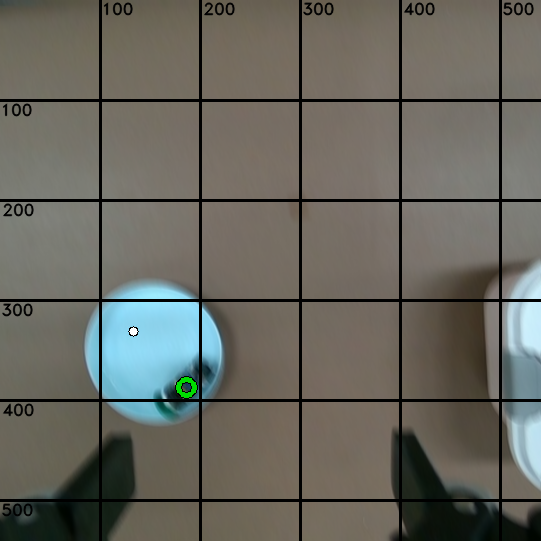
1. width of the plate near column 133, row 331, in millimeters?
183
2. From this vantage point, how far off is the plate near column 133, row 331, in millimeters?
587
